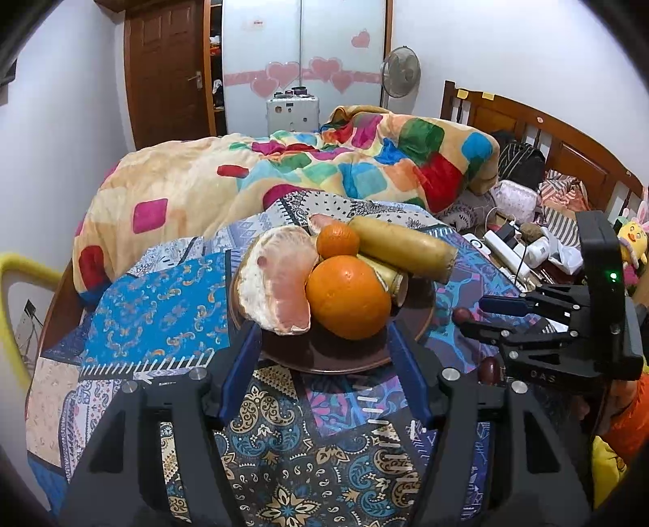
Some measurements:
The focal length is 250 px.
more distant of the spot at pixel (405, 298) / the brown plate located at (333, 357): the spot at pixel (405, 298)
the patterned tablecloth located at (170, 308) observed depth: 226 mm
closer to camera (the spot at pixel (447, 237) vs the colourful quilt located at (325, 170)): the spot at pixel (447, 237)
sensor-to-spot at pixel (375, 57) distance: 1601 mm
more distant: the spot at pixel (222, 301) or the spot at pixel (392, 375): the spot at pixel (222, 301)
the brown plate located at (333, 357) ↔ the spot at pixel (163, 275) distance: 225 mm
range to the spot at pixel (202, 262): 280 mm
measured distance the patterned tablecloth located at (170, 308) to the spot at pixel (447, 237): 359 mm
